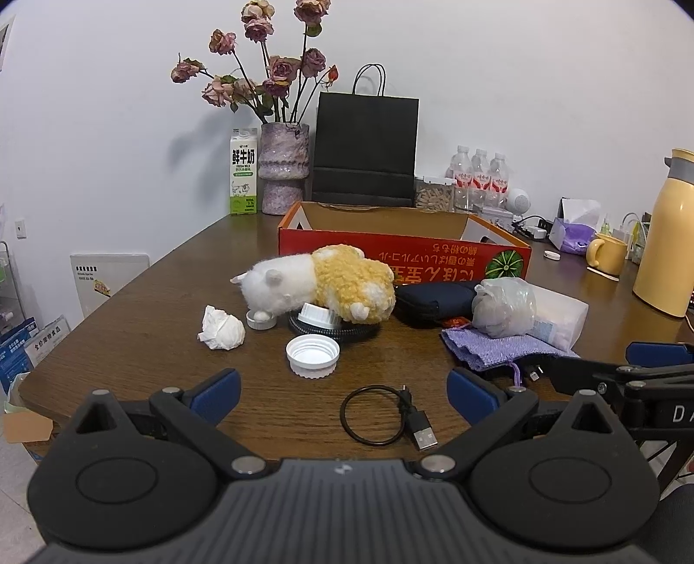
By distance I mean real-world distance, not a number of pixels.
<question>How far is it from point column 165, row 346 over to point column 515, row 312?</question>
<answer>approximately 31.7 centimetres</answer>
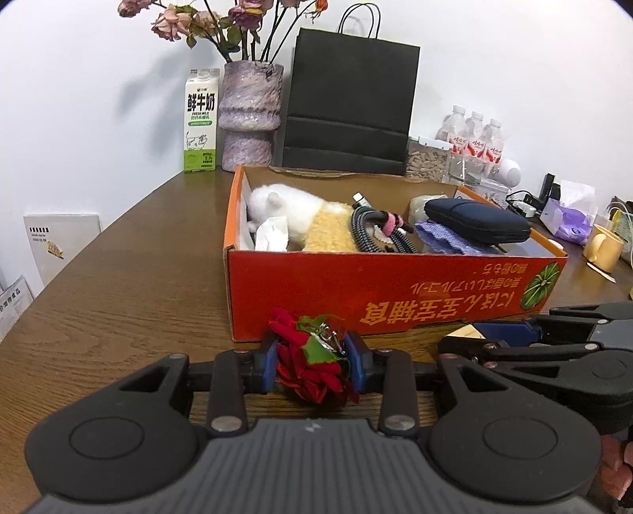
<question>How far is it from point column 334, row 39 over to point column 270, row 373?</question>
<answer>approximately 61.7 centimetres</answer>
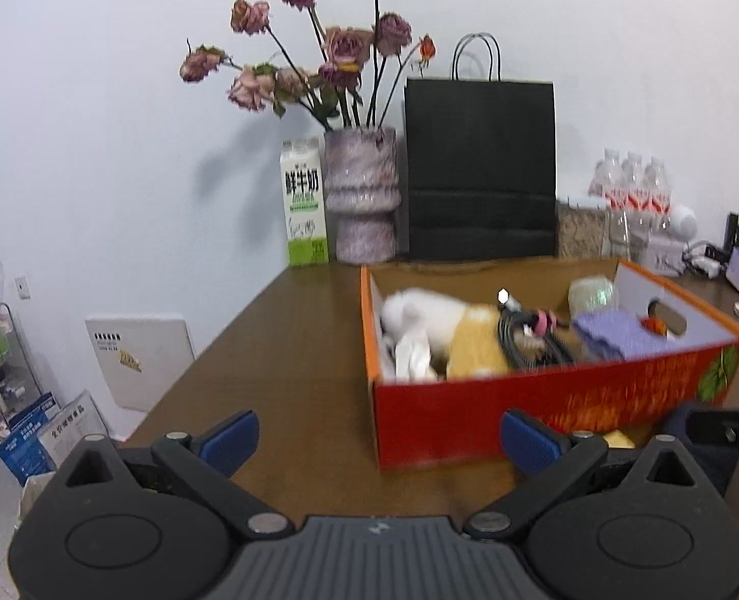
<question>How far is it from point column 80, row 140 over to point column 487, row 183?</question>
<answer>approximately 105.2 centimetres</answer>
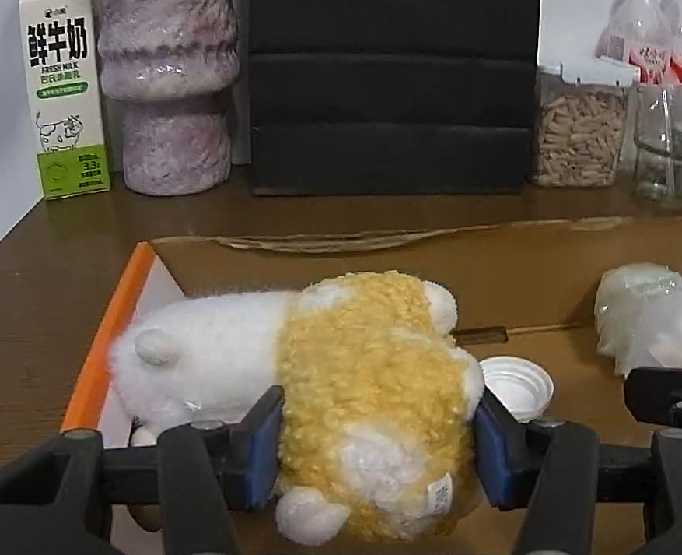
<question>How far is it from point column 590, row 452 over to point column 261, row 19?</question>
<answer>approximately 45.9 centimetres</answer>
